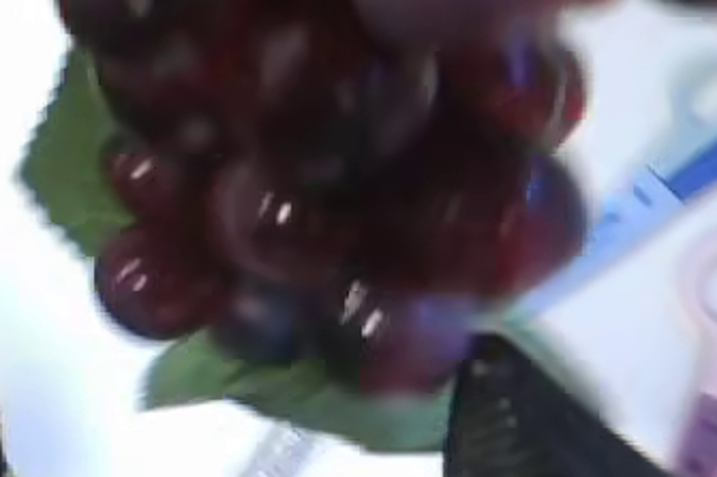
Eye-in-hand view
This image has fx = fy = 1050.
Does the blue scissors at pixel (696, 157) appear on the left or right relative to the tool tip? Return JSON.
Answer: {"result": "right"}
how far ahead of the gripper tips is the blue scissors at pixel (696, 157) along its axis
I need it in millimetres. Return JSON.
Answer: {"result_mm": 230}
